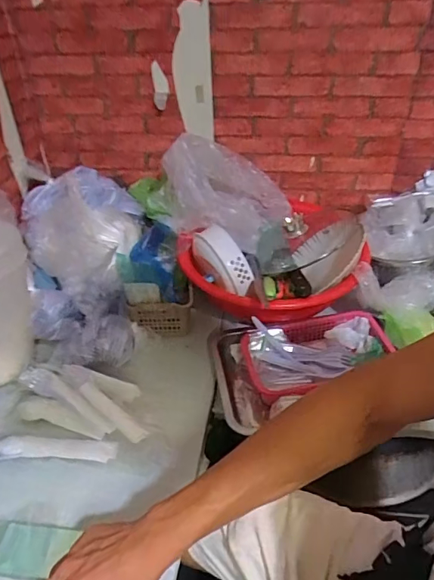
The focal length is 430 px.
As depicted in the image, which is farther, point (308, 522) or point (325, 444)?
point (308, 522)

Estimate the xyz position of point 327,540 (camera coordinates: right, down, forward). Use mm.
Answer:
(122, 276, 477)

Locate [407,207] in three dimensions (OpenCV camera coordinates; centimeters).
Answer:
(38.2, -16.4, 86.5)

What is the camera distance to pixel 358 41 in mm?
739

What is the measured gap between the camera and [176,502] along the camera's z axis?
425 mm

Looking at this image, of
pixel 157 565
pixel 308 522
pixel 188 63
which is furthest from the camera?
pixel 188 63

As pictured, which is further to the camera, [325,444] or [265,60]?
[265,60]

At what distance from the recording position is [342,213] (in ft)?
2.82

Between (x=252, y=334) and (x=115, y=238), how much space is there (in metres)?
0.31

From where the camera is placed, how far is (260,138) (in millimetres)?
876

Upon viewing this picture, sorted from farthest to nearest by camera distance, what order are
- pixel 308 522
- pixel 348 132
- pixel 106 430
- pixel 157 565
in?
pixel 348 132 > pixel 106 430 > pixel 308 522 > pixel 157 565

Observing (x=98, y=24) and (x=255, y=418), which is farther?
(x=98, y=24)

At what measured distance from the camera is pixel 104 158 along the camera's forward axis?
3.079ft

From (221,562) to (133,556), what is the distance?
186mm

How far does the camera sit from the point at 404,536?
466 mm

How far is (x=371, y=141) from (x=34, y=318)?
28.48 inches

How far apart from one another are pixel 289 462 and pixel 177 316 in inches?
15.46

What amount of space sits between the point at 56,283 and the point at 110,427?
0.906 feet

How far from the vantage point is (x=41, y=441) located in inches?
23.88

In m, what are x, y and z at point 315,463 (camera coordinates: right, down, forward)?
(0.093, 0.163, 0.407)

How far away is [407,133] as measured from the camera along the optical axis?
0.85 m

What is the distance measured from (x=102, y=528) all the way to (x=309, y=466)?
227 millimetres

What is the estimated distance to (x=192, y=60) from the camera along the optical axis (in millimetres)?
781
